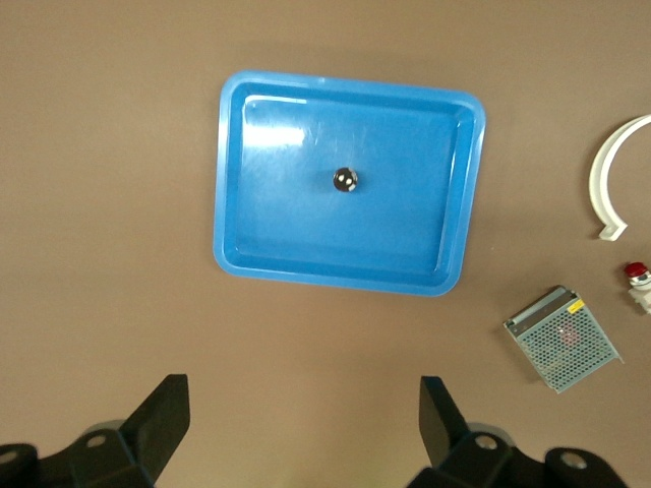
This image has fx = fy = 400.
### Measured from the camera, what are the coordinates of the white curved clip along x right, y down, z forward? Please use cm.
38.2, -3.0, 51.9

